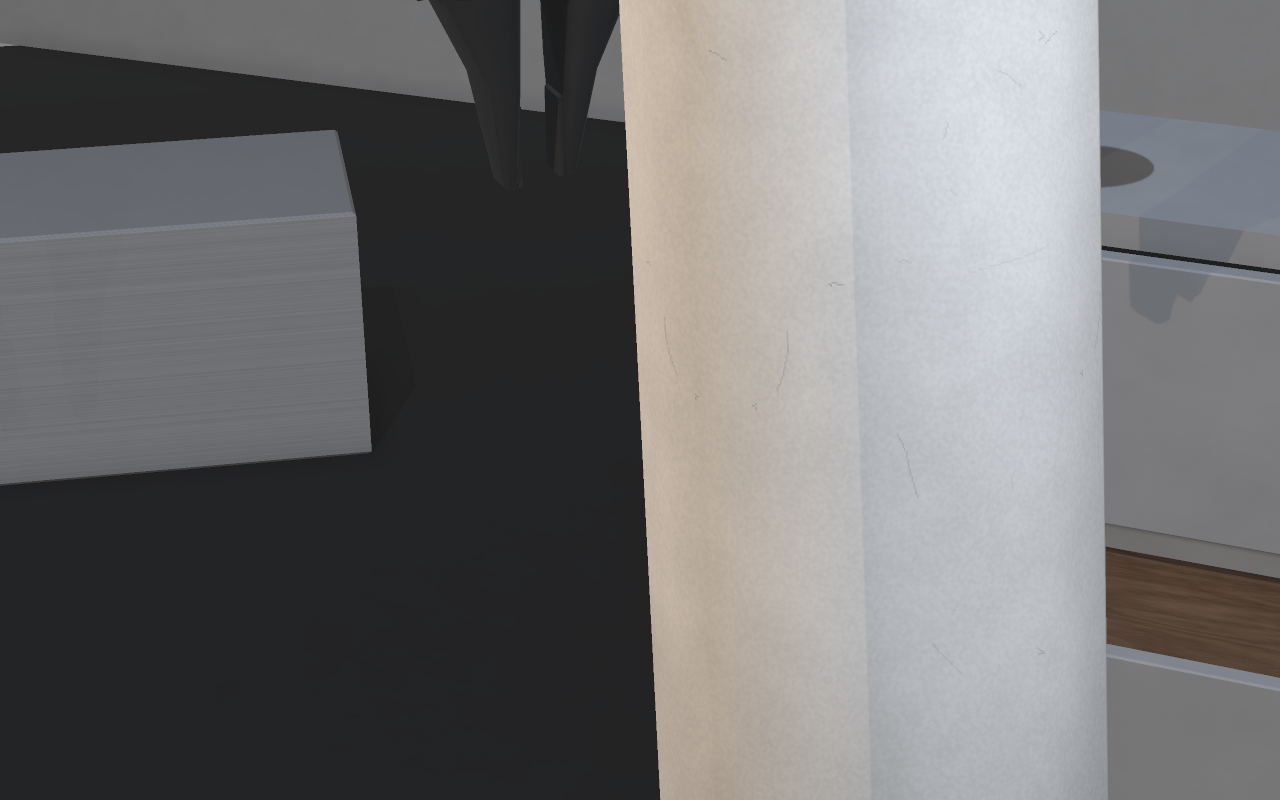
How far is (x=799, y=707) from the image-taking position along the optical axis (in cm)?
43.0

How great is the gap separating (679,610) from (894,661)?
1.50 inches

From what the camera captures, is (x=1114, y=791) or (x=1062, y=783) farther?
(x=1114, y=791)

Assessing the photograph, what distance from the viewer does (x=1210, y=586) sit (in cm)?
147.3

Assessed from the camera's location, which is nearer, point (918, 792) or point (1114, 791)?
point (918, 792)

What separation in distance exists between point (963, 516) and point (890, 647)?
0.023 meters

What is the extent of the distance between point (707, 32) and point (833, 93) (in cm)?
2.2

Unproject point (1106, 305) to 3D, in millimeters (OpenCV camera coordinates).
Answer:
(232, -47, 1369)

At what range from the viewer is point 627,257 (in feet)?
12.280

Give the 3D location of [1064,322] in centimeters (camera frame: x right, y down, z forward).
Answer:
(6.6, -1.2, 42.5)

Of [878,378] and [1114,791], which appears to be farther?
[1114,791]

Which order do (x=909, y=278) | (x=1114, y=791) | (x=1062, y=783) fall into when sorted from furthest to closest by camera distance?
1. (x=1114, y=791)
2. (x=1062, y=783)
3. (x=909, y=278)

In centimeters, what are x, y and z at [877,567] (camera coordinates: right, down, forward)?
(3.6, 2.6, 42.1)

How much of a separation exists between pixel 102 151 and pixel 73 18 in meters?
1.514

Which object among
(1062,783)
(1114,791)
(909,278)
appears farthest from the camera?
(1114,791)

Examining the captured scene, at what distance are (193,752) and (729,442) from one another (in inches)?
86.51

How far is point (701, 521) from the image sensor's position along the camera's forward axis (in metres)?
0.434

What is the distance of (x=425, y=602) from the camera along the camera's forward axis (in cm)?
282.4

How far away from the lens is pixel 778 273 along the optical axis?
0.415 meters

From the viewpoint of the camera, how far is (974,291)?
414mm

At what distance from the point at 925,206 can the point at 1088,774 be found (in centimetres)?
10.2

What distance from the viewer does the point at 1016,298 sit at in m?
0.418

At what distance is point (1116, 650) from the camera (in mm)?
1334
